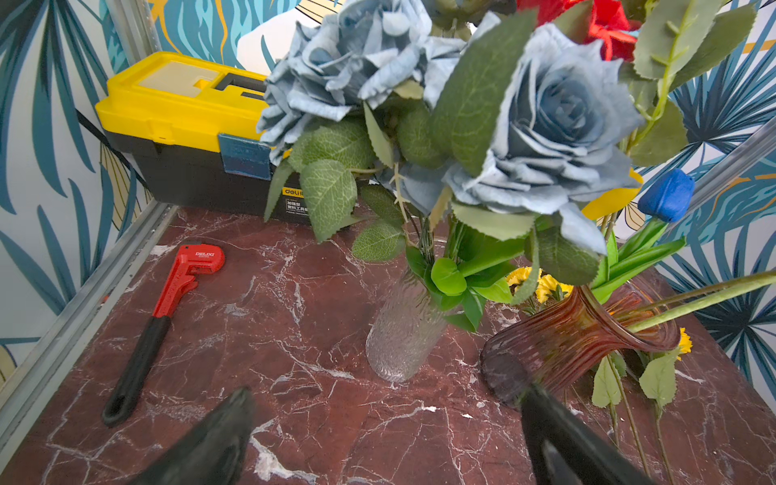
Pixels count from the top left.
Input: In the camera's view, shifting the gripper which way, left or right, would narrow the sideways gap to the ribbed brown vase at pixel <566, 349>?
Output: right
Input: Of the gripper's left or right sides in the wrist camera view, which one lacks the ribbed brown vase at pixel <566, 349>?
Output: left
